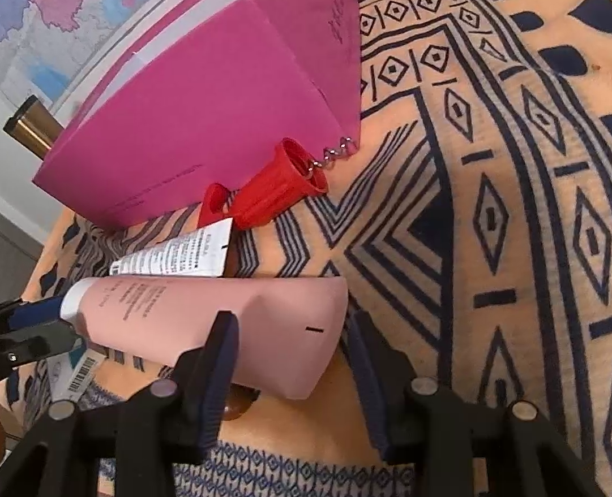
Q: I'm trying to figure out how much farther back point x=420, y=117 is than point x=326, y=372. Any idea, in mm? Leave out the unit.
A: 44
Q: I'm trying to figure out how much farther back point x=361, y=56 is than point x=282, y=134. Any idea, in mm? Leave out the unit.
A: 62
Q: I'm trying to figure out how much farther back point x=343, y=89 is than point x=526, y=441. Any idea, in mm? Leave out the unit.
A: 134
Q: Depth to point x=193, y=154, please. Use mm. Leave out the unit.
A: 207
Q: Point x=343, y=89 from point x=420, y=117, distance, in mm? Leave out the unit.
A: 49
